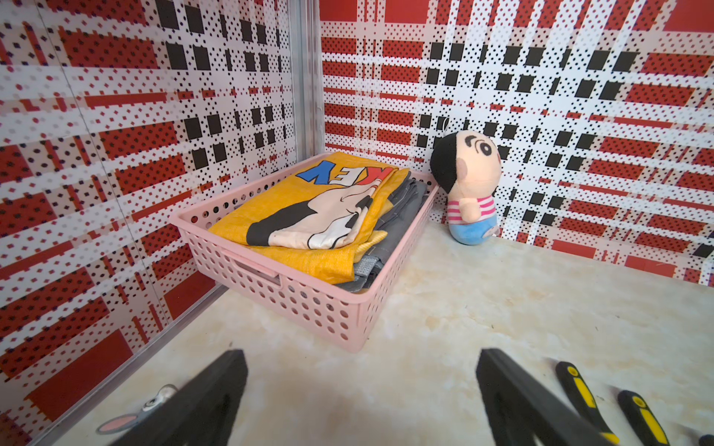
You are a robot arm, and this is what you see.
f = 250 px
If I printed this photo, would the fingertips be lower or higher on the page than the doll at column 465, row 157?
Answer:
lower
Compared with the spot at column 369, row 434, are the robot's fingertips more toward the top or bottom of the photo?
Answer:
top
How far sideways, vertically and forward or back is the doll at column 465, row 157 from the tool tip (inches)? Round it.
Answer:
6 inches to the right / 0 inches up / 12 inches forward
